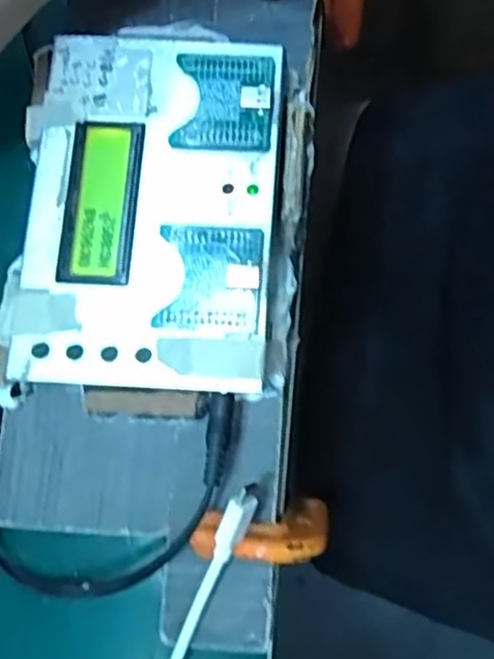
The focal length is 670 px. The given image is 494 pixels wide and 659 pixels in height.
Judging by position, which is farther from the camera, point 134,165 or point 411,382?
point 411,382

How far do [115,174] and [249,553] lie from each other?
0.155m

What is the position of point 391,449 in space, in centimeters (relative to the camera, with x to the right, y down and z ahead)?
(8.2, 6.5, 39.2)

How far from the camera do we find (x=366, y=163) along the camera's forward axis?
470mm

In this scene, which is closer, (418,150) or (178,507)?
(178,507)

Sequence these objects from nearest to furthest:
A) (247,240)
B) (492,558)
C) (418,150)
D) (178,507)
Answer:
(247,240), (178,507), (492,558), (418,150)

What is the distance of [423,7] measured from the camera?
543 millimetres

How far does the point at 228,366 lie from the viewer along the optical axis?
26.5 cm

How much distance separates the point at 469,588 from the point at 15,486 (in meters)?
0.261

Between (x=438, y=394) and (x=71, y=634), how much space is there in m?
0.210

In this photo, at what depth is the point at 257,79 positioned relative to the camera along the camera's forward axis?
0.264 meters

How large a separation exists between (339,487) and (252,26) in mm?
261

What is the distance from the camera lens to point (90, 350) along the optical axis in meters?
0.270

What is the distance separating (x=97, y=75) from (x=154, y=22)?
0.163 feet

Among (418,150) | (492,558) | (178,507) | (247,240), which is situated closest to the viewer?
(247,240)

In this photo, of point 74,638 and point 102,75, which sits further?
point 74,638

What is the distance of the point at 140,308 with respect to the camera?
0.268 metres

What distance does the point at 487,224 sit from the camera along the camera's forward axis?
0.409 m

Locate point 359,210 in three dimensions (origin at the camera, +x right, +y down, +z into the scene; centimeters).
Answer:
(8.0, -8.5, 46.1)

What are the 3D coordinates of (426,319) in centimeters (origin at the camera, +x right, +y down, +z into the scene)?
(11.1, -0.7, 40.9)

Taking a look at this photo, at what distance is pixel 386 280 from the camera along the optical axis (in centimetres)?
43.5

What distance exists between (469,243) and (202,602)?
0.254m

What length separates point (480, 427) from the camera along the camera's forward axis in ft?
1.197
